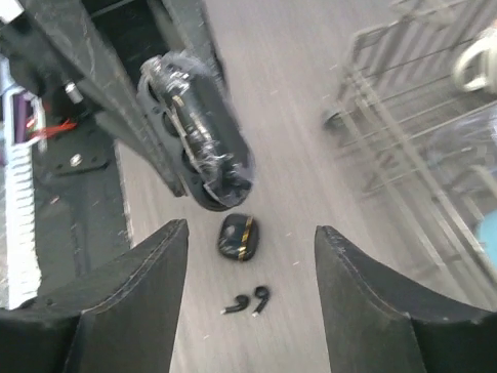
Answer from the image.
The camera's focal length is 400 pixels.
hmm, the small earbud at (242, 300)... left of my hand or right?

Confirmed: left.

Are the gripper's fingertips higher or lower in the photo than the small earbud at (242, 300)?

In the photo, the gripper's fingertips appear higher than the small earbud at (242, 300).

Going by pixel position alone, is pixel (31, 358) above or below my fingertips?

In the photo, pixel (31, 358) is below the fingertips.

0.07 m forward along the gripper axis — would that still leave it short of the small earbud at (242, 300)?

Yes

